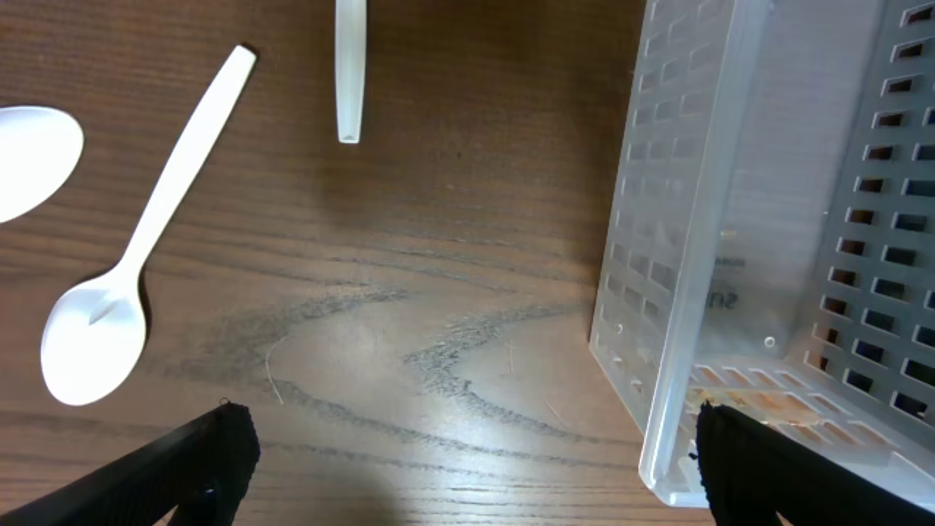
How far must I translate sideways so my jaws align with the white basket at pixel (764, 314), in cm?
right: 14.0
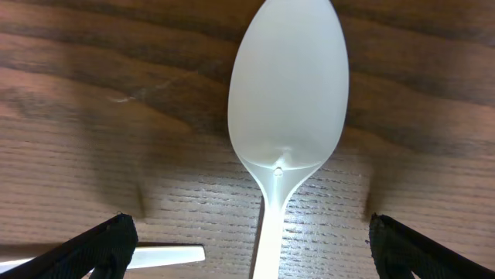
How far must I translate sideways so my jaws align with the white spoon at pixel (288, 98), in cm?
right: 1.3
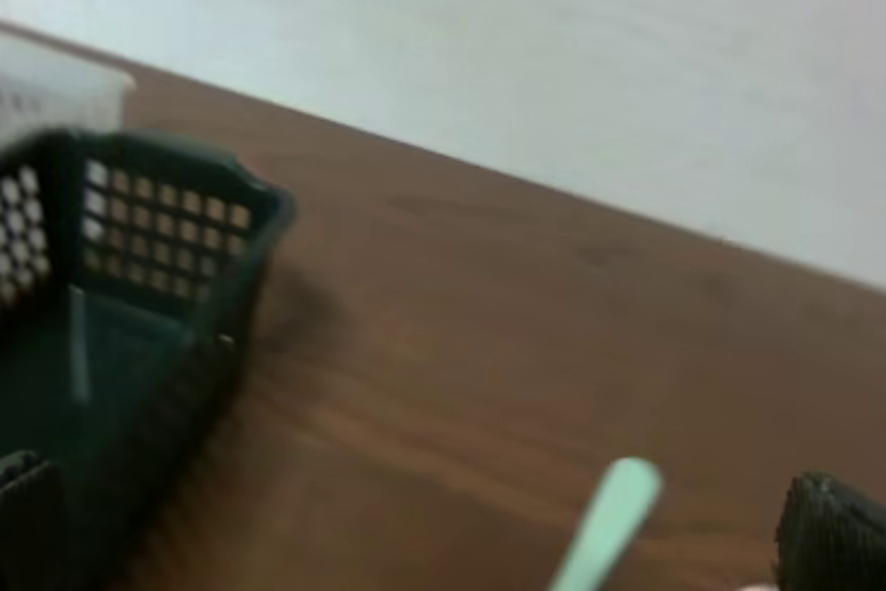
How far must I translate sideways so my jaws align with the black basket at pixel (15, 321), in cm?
left: 18.6
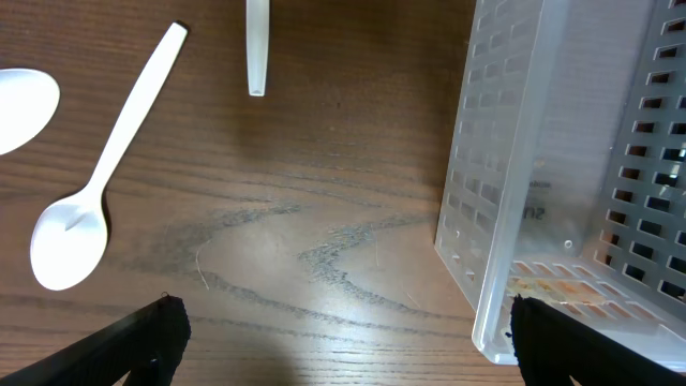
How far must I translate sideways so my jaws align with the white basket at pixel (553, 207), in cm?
right: 13.2
